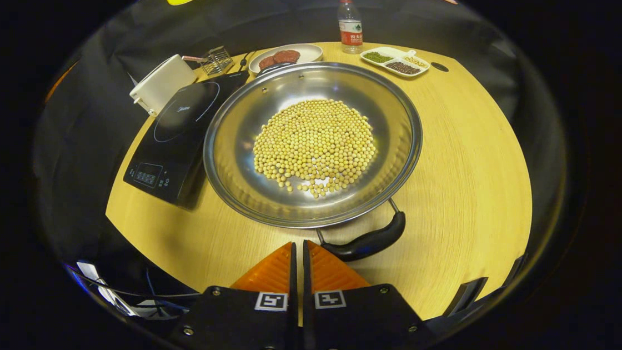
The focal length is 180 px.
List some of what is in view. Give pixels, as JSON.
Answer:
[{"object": "wooden table", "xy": [466, 161]}]

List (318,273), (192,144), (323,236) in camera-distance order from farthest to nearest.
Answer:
(192,144)
(323,236)
(318,273)

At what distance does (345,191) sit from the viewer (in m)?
0.208

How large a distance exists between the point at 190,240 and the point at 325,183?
236 millimetres

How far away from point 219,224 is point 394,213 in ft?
0.786

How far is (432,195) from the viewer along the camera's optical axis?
0.198m

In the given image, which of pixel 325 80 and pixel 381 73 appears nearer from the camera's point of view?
pixel 325 80

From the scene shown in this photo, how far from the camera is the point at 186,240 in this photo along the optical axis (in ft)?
0.723

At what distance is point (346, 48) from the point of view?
0.373 meters

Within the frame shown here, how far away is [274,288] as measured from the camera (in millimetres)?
80

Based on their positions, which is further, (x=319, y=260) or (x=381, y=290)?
(x=319, y=260)

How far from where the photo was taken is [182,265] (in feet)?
0.658

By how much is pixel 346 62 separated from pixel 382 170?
0.371 m

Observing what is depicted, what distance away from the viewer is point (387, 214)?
0.201 metres

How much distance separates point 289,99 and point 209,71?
411 millimetres

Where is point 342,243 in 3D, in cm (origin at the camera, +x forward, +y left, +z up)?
(19.5, -3.9, -9.2)

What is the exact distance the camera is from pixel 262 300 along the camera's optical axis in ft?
0.202

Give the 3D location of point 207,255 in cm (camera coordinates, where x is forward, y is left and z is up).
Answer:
(20.6, 15.1, -13.9)
